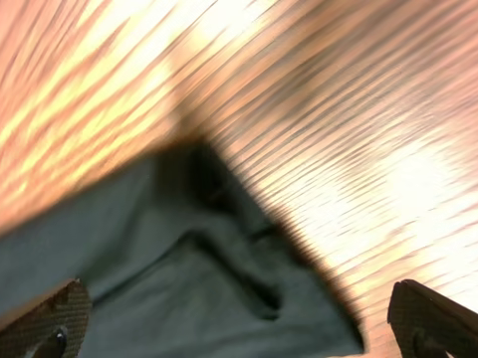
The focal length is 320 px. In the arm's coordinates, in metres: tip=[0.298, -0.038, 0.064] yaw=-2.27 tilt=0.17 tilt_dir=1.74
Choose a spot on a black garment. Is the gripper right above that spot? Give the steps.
Black garment: at (163, 237)
Spot straight below the gripper: (256, 171)
Error right in the image ≈ -0.052 m
Error up in the image ≈ -0.048 m
Image right, in the arm's axes = (cos(yaw), sin(yaw)) = (cos(-2.27), sin(-2.27)) = (-0.644, -0.765)
Image up, in the arm's axes = (-sin(yaw), cos(yaw)) = (0.765, -0.644)
Move = error right · image right + error up · image up = -0.052 · (-0.644, -0.765) + (-0.048) · (0.765, -0.644) = (-0.003, 0.071) m
New position = tip + move = (0.298, -0.038) + (-0.003, 0.071) = (0.295, 0.033) m
Distance to move = √((-0.003)² + 0.071²) = 0.071 m
Lined up (within 0.02 m)? 0.071 ≥ 0.02, so no
